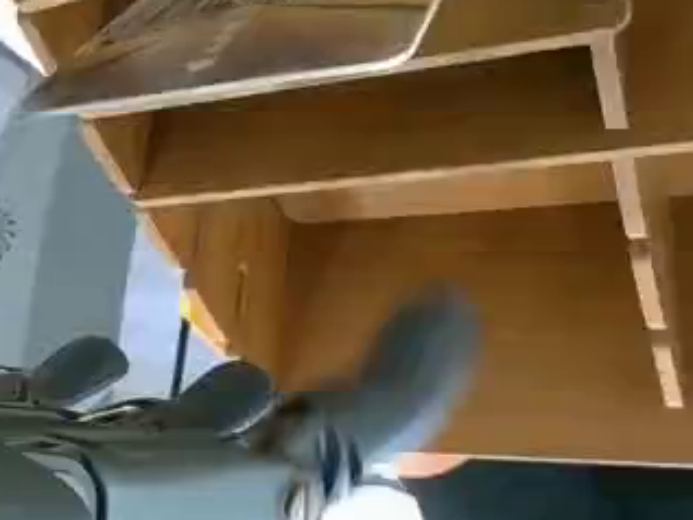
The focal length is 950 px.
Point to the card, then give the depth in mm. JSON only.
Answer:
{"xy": [278, 9], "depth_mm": 120}

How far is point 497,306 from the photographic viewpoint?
24.3cm

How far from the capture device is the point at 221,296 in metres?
0.236

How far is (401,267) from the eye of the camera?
0.255m

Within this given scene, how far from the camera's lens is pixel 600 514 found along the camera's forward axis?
684mm

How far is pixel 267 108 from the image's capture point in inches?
7.84

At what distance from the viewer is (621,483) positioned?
690 millimetres

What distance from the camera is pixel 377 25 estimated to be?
0.347 feet
